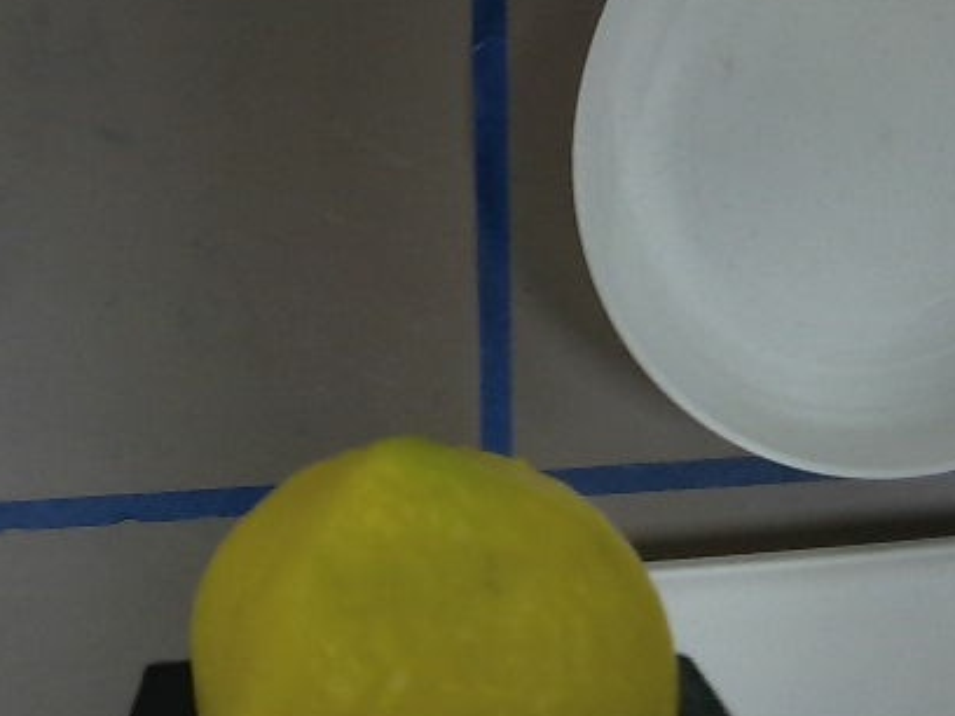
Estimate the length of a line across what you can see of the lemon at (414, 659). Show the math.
True size ≈ 6.1 cm
Opposite edges: (195, 659), (672, 659)
Size in pixels = 672 − 195 = 477 px
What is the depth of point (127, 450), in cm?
33.4
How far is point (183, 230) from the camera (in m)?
0.317
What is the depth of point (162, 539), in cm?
34.2
